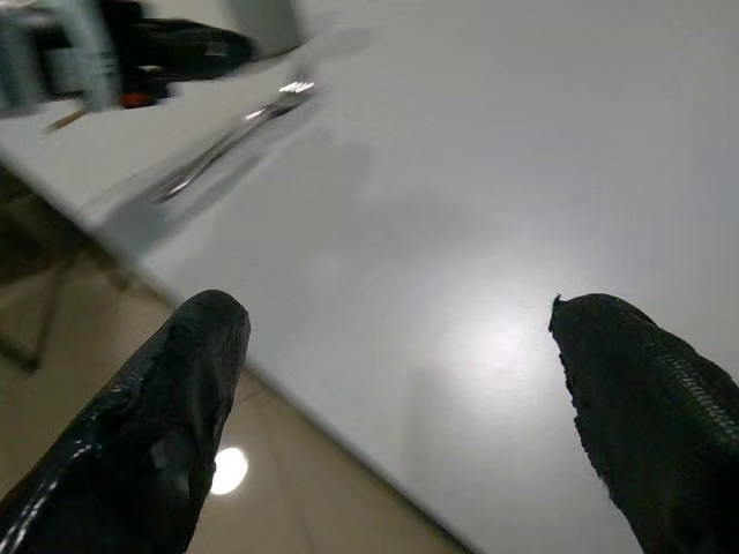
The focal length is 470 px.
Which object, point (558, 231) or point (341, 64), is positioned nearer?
point (558, 231)

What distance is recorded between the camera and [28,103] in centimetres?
23.4

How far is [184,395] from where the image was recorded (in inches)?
2.71

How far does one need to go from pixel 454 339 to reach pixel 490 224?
2.80 inches

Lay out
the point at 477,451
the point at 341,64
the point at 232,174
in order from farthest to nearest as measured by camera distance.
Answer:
the point at 341,64, the point at 232,174, the point at 477,451

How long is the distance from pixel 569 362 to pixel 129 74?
0.879ft

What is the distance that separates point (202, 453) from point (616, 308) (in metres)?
0.074

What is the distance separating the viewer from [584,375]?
8.7 centimetres

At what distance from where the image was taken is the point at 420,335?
20.6 cm

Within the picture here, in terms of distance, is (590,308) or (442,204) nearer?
(590,308)

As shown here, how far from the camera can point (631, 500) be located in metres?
0.075

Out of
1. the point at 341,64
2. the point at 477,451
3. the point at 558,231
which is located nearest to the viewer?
the point at 477,451

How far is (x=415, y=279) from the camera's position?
0.226 m

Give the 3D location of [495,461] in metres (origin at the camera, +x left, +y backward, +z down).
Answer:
(-0.044, -0.163, 0.064)

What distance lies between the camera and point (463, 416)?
7.04 inches

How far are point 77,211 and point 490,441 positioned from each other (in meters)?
0.296

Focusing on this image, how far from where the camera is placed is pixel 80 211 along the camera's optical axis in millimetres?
312

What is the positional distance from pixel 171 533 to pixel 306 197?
9.31 inches

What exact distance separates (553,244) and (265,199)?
0.558ft

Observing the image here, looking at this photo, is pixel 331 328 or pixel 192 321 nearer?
pixel 192 321

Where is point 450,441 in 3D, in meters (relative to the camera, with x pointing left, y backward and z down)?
(-0.030, -0.173, 0.061)

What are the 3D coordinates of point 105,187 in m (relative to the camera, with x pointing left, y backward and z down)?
(0.185, -0.330, -0.062)

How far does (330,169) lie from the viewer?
30.1 centimetres
